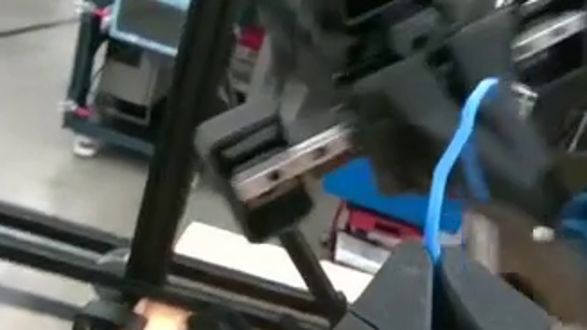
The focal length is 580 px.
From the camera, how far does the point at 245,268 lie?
0.724 meters

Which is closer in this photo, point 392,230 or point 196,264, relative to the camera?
point 196,264

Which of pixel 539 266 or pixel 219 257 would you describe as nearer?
pixel 539 266

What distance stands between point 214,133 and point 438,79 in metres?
0.085

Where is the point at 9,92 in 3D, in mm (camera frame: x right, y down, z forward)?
(-1325, -345, 2967)

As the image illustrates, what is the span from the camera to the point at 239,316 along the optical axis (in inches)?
24.17

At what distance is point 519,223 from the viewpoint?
0.576ft

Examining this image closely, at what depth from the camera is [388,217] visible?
84.26 inches

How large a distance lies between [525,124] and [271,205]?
0.101m

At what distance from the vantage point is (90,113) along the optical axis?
2.603 m

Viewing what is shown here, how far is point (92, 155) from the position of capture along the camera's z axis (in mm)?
2614

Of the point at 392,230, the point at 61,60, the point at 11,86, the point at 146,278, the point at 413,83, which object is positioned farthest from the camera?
the point at 61,60

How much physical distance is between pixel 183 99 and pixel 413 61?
365 millimetres

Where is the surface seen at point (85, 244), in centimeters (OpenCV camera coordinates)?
(-22.3, 8.7, 67.0)

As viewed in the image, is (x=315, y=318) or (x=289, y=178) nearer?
(x=289, y=178)

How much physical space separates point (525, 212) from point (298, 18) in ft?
0.448

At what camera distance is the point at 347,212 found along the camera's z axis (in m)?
2.197

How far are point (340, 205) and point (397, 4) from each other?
207.4 centimetres

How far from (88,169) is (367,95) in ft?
7.962

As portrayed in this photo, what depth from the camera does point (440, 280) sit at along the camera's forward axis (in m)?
0.085

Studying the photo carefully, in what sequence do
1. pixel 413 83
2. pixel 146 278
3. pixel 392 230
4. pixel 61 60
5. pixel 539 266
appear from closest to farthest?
pixel 539 266
pixel 413 83
pixel 146 278
pixel 392 230
pixel 61 60

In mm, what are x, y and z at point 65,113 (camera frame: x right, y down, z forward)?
(-929, -212, 2564)

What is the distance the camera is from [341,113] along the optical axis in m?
0.228
